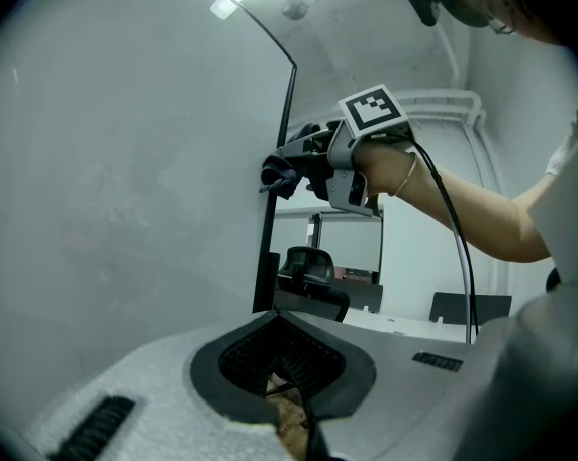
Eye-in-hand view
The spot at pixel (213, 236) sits 17.9cm from the camera.
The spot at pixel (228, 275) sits 19.8cm from the camera.
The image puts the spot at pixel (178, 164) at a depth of 13.8cm.
